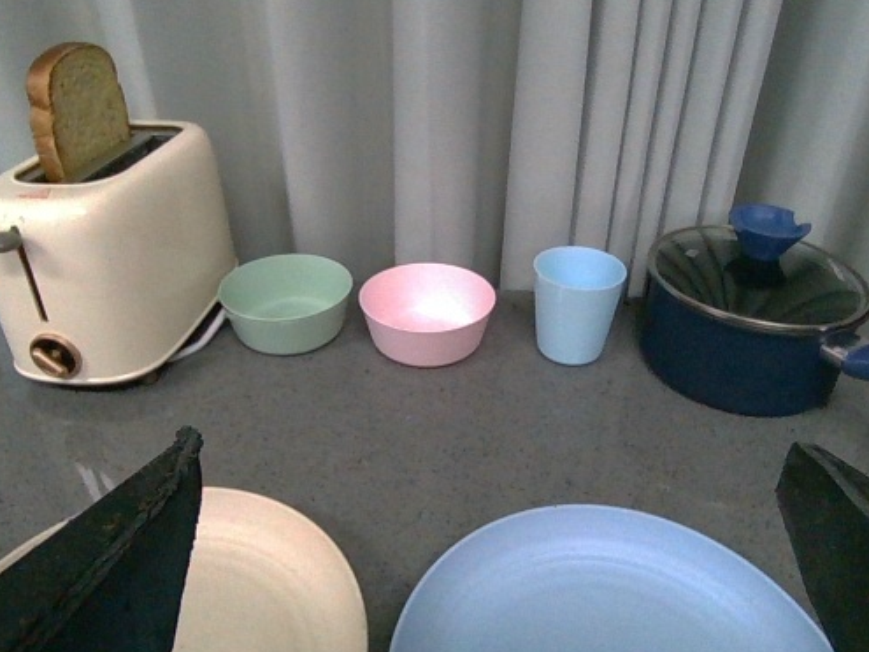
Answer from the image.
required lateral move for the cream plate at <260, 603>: left
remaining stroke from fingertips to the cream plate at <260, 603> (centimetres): 17.2
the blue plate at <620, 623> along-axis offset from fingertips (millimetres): 166
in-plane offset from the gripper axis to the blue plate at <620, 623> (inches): right: 3.8 and down: 10.6
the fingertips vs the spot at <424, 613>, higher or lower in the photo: higher
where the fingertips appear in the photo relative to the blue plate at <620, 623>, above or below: above
